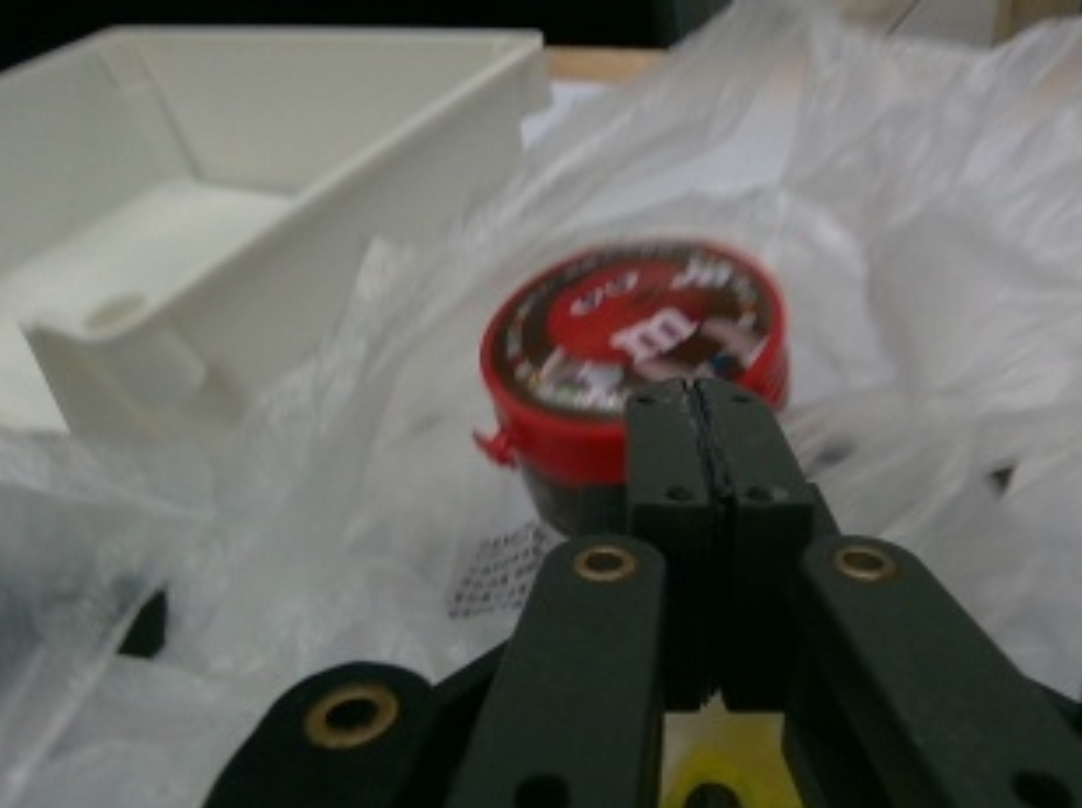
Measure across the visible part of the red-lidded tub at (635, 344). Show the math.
Actual span ≈ 7.0 cm
Opposite edges: (487, 454), (764, 270)
Span in the image = √((764 - 487)² + (454 - 270)²) = 333 px
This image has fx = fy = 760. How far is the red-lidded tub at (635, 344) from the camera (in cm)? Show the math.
Depth = focal length × actual span / span in the image = 760 × 7.0 / 333 = 16.0 cm
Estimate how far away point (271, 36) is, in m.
0.354
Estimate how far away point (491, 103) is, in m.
0.274
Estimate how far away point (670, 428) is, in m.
0.096
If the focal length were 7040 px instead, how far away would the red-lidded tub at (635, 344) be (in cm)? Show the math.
Depth = focal length × actual span / span in the image = 7040 × 7.0 / 333 = 148.0 cm
